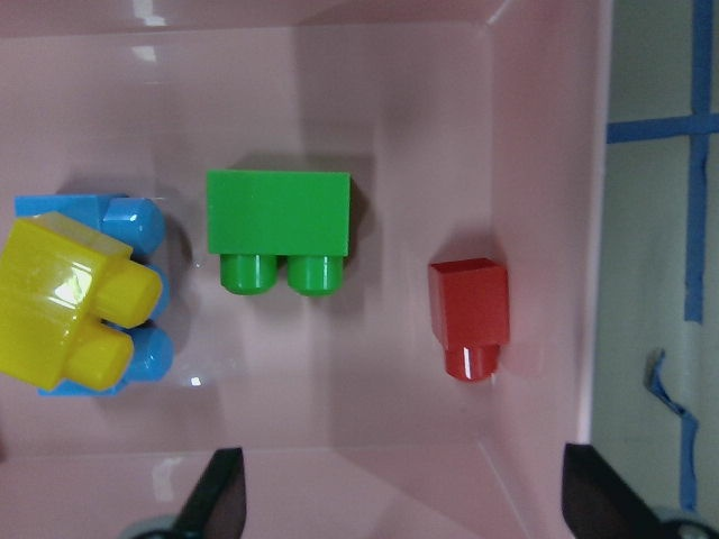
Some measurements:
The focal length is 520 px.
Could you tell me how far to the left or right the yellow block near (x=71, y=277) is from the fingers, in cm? Left 13.4 cm.
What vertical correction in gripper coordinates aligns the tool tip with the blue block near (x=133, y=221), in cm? Up 7.3 cm.
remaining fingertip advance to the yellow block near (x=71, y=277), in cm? 6.3 cm.
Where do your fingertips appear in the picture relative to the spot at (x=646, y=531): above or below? Above.
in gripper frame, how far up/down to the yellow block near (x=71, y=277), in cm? Up 5.0 cm.
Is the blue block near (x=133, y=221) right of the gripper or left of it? Left.
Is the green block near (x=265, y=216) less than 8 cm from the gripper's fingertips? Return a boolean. False
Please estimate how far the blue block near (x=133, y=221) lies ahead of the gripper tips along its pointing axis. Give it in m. 0.090 m.
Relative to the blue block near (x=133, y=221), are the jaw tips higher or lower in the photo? Lower.
